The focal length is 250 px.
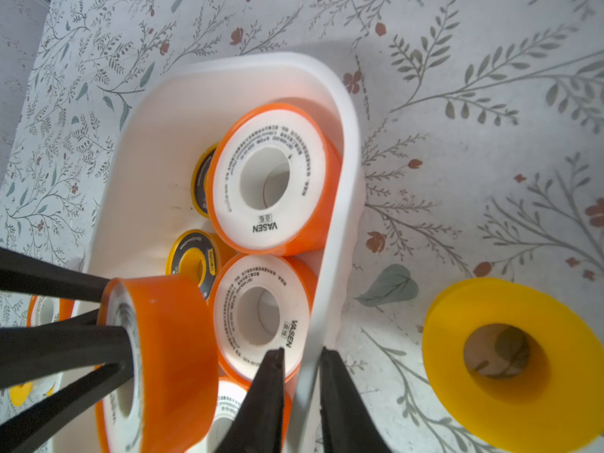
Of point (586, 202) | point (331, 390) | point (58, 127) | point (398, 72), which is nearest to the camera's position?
point (331, 390)

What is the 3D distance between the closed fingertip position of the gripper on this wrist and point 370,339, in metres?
0.063

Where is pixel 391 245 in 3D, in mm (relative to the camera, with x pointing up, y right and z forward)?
(-10, 51, 146)

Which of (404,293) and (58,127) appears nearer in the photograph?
(404,293)

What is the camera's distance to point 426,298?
135 millimetres

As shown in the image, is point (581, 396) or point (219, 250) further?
point (219, 250)

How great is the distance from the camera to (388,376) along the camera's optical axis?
138 millimetres

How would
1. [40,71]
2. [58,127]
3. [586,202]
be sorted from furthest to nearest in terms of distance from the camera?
[40,71]
[58,127]
[586,202]

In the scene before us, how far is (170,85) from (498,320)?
0.659 feet

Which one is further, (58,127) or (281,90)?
(58,127)

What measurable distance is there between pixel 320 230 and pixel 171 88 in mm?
123

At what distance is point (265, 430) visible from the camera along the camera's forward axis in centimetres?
6.4

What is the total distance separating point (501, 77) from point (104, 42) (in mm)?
463

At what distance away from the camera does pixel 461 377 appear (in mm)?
104

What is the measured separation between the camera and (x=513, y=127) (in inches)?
5.01

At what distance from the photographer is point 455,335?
0.106m

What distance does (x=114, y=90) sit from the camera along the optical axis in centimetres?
31.2

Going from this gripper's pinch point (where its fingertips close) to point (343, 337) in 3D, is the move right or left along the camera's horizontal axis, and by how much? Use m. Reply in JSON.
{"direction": "right", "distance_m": 0.025}

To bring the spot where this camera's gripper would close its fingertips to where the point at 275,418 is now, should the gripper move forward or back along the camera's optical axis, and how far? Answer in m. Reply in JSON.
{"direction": "back", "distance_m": 0.027}

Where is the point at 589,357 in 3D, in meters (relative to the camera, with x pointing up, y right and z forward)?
(-0.042, 0.099, 0.089)

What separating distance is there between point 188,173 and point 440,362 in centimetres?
19.4

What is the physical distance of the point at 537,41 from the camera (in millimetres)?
127

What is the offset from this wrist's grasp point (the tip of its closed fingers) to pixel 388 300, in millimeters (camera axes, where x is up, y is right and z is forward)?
(10, 49, 47)

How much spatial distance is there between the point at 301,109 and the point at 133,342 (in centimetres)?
11.6

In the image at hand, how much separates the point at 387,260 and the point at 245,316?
0.289ft

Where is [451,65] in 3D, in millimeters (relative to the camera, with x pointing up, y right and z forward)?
(86, 86, 144)

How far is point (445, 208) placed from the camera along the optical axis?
13.6 cm
